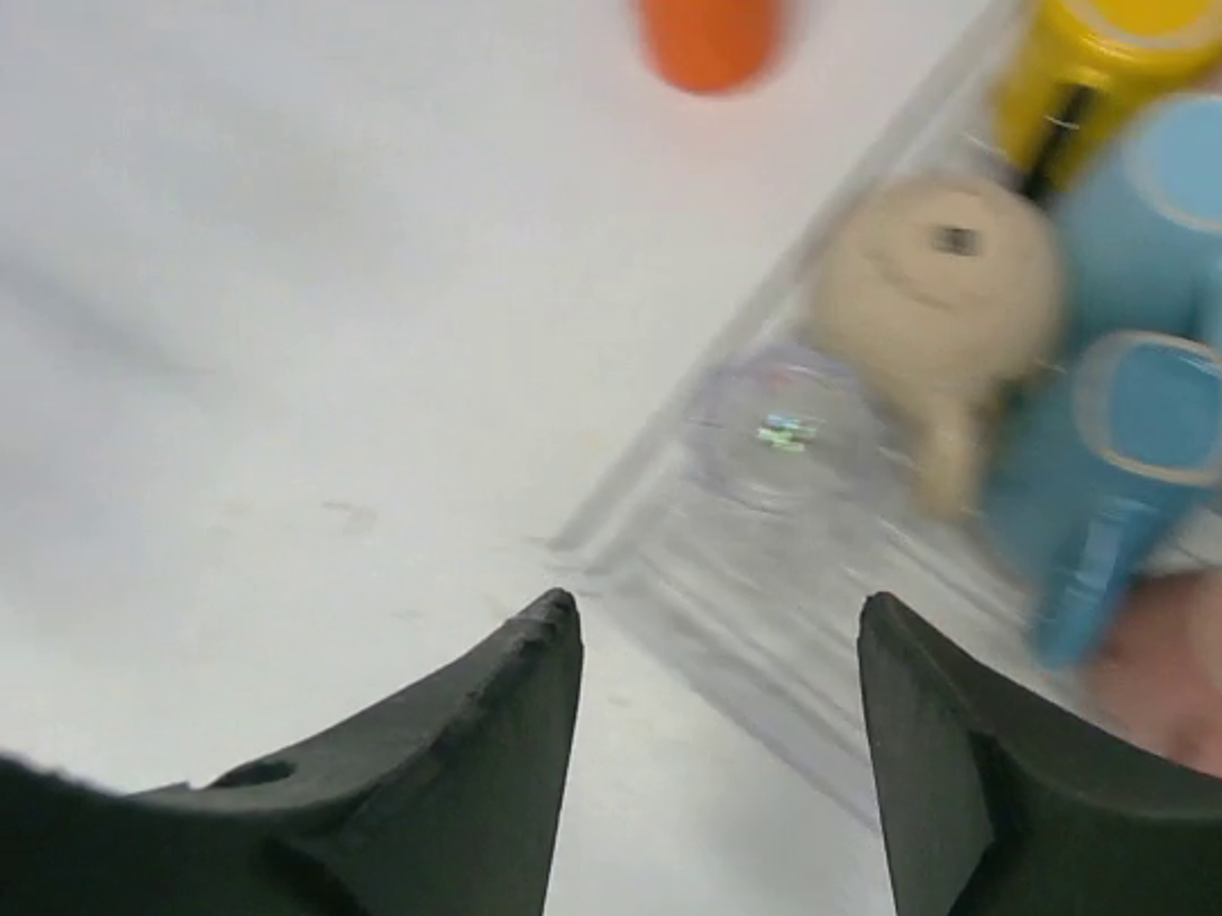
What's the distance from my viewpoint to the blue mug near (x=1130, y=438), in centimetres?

Approximately 27.7 centimetres.

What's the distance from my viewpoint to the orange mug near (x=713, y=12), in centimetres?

Approximately 43.6 centimetres.

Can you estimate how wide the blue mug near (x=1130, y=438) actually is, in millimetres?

Approximately 68 millimetres.

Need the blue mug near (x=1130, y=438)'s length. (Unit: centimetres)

Approximately 10.9 centimetres.

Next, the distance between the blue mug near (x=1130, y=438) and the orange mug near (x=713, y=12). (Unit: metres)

Approximately 0.306 metres.

